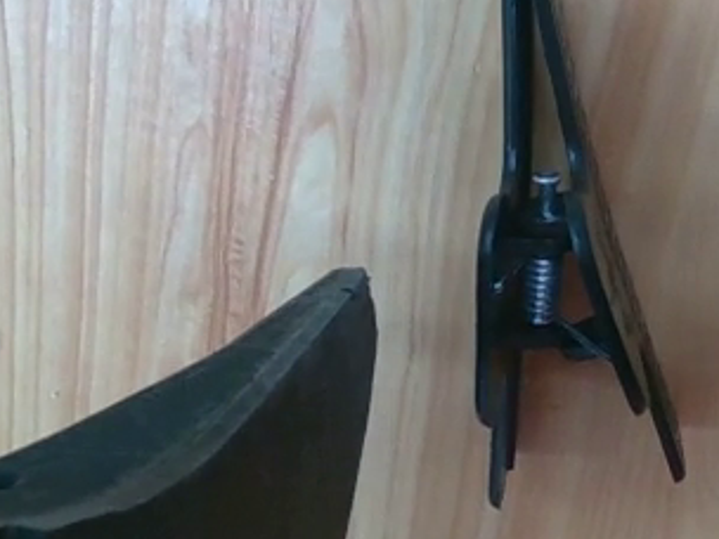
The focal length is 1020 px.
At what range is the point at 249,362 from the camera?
0.367 ft

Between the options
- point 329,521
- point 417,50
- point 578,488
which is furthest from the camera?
point 578,488

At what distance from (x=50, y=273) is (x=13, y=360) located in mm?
21

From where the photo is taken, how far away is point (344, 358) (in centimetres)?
13.4

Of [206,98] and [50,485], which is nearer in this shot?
[50,485]

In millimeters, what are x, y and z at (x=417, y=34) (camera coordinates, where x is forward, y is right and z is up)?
(171, 10, 40)

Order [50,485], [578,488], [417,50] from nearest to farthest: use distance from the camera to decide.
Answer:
[50,485] → [417,50] → [578,488]

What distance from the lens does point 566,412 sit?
19.9 cm

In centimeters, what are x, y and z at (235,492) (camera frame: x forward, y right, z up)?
(9.4, -1.0, -1.9)

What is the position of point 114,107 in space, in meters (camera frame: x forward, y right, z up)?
(0.184, -0.041, 0.028)

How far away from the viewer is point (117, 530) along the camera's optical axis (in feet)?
0.233

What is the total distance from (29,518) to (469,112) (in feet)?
0.401

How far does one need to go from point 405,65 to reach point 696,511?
110 millimetres

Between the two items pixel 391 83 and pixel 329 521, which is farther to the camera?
pixel 391 83

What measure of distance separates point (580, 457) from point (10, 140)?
0.398ft

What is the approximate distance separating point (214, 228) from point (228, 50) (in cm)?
3.3

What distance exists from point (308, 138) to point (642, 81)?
0.059 metres

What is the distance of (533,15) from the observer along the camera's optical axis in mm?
154

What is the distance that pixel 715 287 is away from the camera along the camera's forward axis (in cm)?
18.4

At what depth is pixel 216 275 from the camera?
19.6 cm

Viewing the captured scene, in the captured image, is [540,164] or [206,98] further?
[206,98]

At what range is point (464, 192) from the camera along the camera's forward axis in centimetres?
18.2

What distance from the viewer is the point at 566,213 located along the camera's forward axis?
14.7 cm
